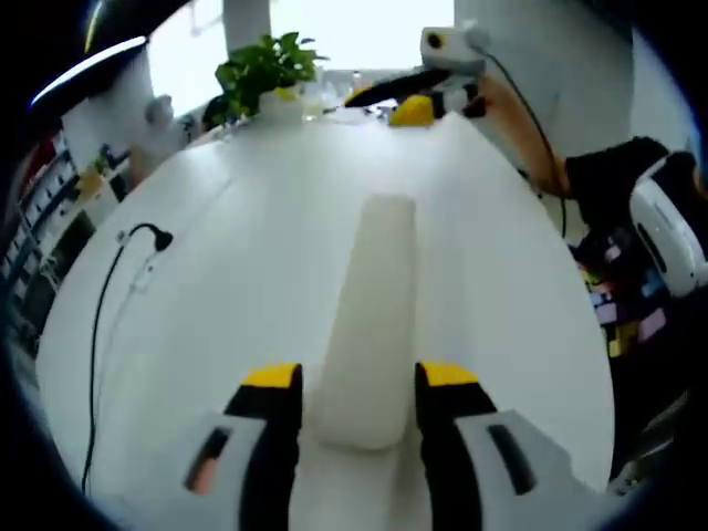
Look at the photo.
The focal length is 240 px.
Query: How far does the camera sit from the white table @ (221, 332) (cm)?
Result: About 18.0 cm.
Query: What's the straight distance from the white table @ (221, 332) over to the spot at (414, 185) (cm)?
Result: About 31.5 cm.
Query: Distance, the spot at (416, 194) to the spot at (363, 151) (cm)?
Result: About 18.9 cm.
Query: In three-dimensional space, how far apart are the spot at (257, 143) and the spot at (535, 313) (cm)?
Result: About 71.0 cm.
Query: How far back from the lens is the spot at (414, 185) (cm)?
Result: About 33.0 cm.
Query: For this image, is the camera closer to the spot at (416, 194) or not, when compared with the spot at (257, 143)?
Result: Yes.
